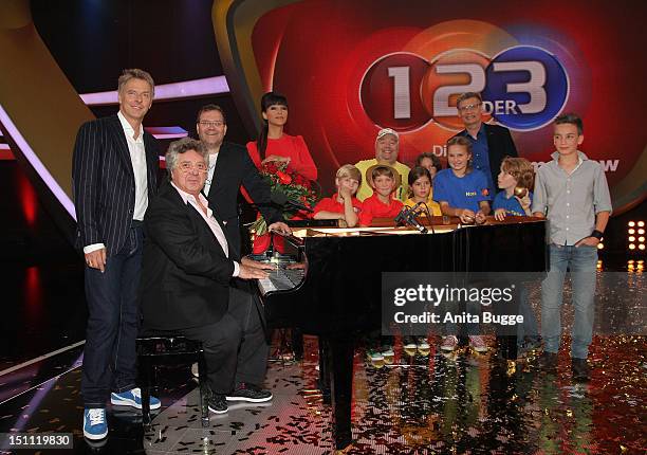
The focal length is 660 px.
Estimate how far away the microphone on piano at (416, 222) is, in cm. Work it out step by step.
Edges: (410, 208), (421, 233)
Real size ≈ 12.5 cm
Size in the image = √((421 − 410)² + (233 − 208)²) = 27 px
Depth = focal length × real size / size in the image = 660 × 12.5 / 27 = 305.6 cm
